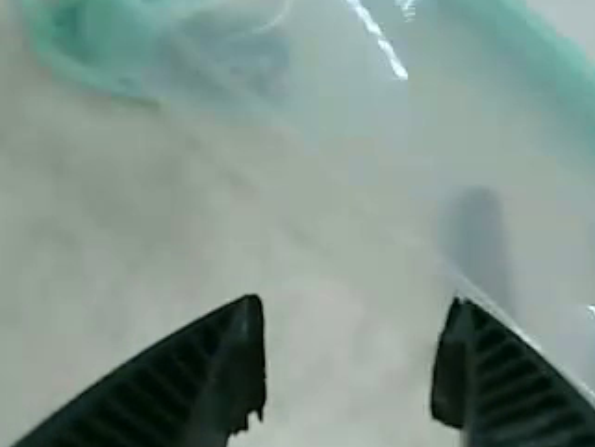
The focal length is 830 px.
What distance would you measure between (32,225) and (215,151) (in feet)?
0.173

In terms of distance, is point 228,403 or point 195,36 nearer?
point 228,403

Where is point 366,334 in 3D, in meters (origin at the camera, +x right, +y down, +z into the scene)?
(0.018, 0.029, 0.222)

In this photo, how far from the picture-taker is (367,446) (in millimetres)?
210

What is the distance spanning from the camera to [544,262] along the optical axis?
24.6 cm

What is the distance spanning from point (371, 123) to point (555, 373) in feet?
0.477

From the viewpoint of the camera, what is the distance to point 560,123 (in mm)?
268

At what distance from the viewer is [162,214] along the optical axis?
0.725ft

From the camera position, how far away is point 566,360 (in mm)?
235

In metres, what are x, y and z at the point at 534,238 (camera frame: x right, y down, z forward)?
(0.071, 0.004, 0.248)

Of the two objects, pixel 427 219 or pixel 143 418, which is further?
pixel 427 219

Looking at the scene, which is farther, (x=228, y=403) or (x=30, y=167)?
(x=30, y=167)

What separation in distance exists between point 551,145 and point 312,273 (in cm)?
9.4

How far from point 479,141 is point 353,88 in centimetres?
4.3

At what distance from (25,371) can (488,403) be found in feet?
0.411

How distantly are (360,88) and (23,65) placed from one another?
0.097 m

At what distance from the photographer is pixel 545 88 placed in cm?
27.2

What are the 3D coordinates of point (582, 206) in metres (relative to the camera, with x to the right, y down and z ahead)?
(0.088, -0.005, 0.258)

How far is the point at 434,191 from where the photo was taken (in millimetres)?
245

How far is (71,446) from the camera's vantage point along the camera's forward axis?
99mm

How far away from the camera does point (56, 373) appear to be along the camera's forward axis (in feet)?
0.647
